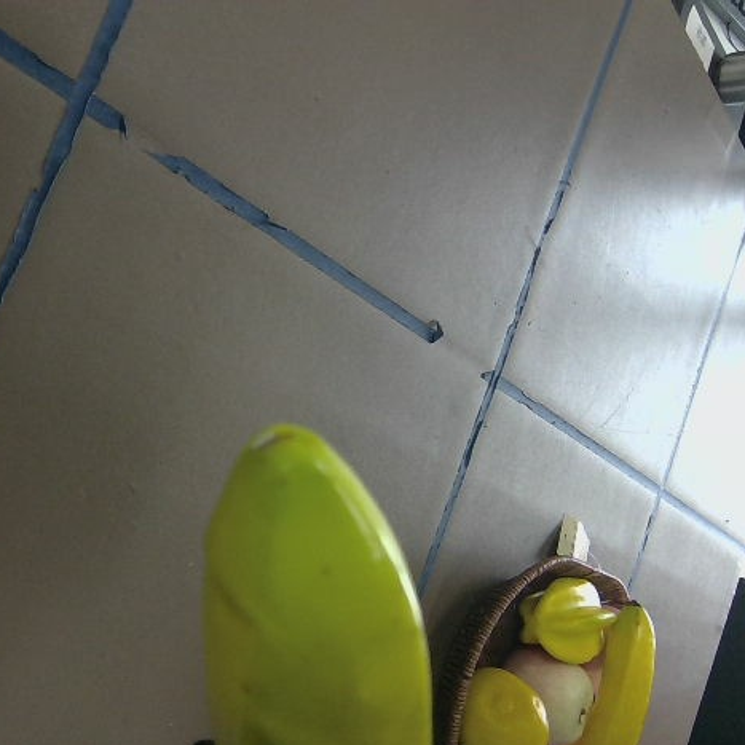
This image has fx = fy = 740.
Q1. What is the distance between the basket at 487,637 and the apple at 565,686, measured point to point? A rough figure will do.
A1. 10 cm

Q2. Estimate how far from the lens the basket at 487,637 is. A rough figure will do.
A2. 58 cm

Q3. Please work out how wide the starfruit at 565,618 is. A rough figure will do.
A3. 8 cm

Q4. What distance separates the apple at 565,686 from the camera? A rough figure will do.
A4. 62 cm

